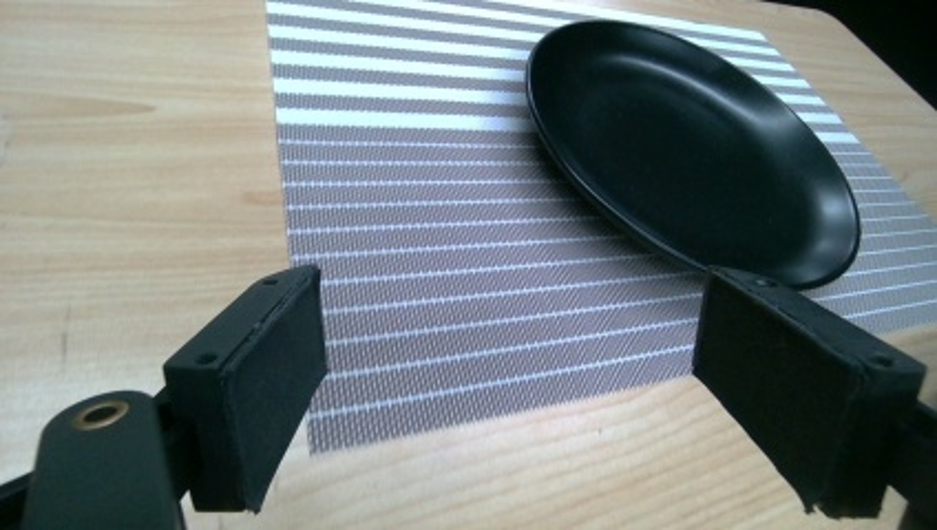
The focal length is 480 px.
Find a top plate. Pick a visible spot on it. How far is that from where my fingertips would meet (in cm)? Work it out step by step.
Where the fingertips would meet: at (509, 297), depth ≈ 11.4 cm
Top plate: at (681, 146), depth ≈ 30.7 cm
Forward = object depth − fingertip depth = 30.7 − 11.4 = 19.3 cm
Right of the fingertips ≈ 12.7 cm
Down from the fingertips ≈ -8.4 cm
Distance = √(forward² + right² + down²) = √(19.3² + 12.7² + (-8.4)²) = 24.6 cm
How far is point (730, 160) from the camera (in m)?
0.314
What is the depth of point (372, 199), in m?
0.218
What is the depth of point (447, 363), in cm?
18.6
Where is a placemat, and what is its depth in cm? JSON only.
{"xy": [504, 312], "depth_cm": 20.6}
